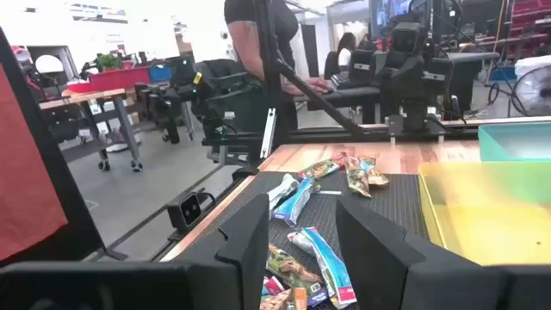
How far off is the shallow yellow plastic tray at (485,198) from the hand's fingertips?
Roughly 0.408 m.
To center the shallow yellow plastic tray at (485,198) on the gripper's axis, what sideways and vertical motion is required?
0.288 m right and 0.138 m down.
